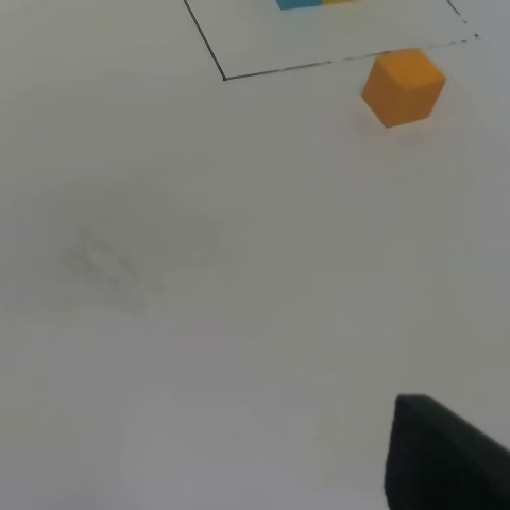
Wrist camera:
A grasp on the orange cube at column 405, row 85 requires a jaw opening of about 0.052 m.
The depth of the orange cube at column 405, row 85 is 0.470 m.
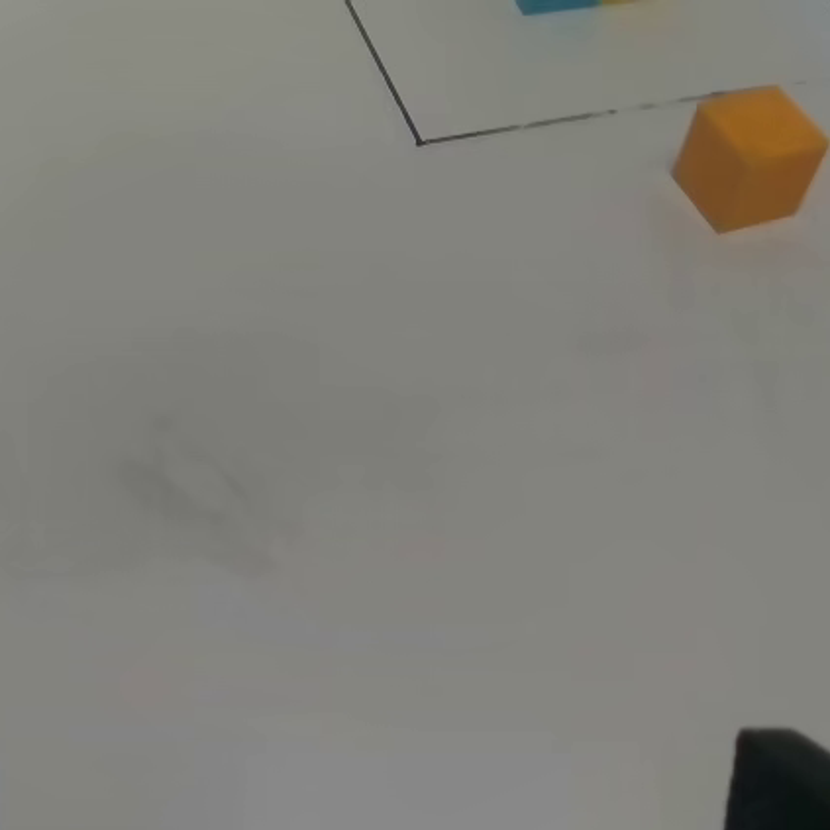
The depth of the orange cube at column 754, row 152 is 0.471 m.
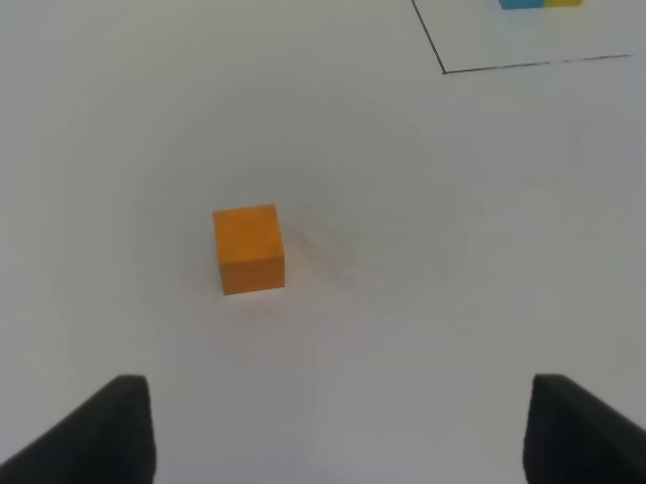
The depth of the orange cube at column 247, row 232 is 0.366 m.
